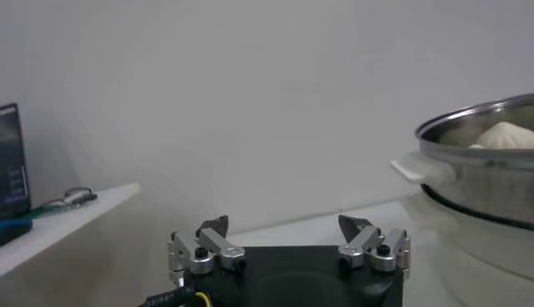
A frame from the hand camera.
How long is the handle? Tell me briefly.
2.7 in or so.

